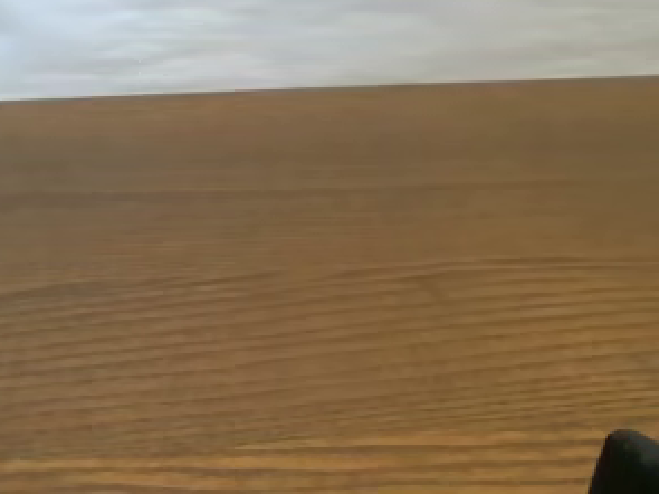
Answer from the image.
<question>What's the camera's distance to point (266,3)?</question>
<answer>594 mm</answer>
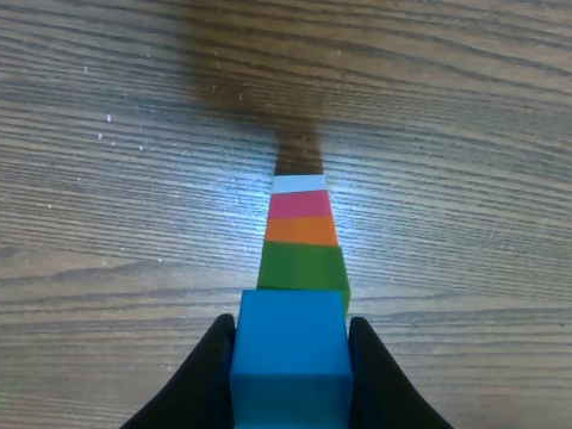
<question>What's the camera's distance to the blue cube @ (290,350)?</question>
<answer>81 mm</answer>
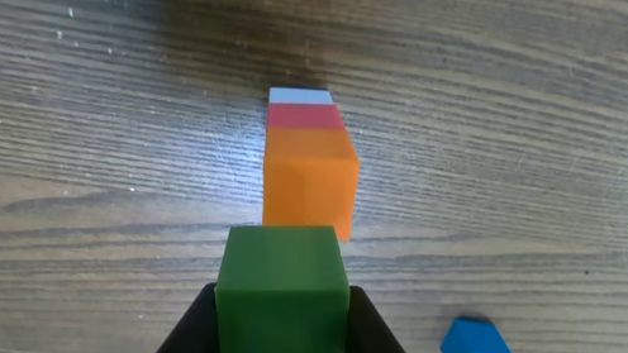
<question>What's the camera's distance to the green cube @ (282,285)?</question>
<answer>82 mm</answer>
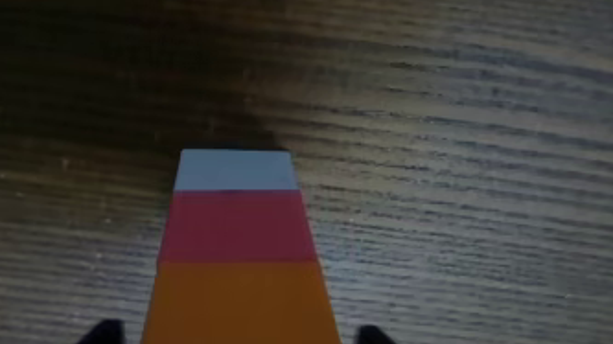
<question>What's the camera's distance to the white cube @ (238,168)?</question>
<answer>130 mm</answer>
